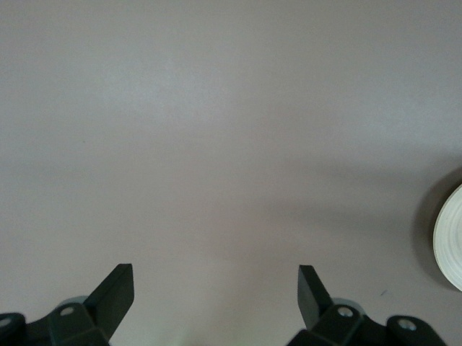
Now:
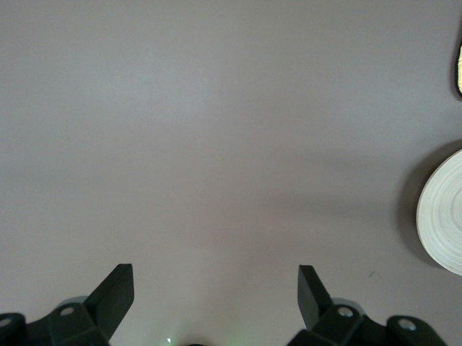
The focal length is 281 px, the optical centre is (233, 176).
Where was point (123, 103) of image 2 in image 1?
[141, 109]
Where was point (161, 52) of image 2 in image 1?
[181, 60]
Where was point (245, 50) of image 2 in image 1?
[265, 61]
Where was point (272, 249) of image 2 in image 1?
[283, 262]
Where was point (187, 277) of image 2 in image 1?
[195, 286]
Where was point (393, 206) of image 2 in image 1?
[409, 225]
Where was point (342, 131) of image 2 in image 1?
[360, 146]
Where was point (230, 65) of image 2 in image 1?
[250, 76]
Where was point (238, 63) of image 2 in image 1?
[258, 74]
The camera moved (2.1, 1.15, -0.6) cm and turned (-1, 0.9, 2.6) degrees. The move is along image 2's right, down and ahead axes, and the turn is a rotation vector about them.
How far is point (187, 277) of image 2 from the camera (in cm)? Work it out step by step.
In image 1: (195, 286)
Lens distortion: small
Without the rotation = (195, 286) rotated by (1, -0.9, -2.6) degrees = (196, 282)
Shift in x = 196 − 187 = 9 px, too small to triangulate
Depth ≈ 66.3 cm
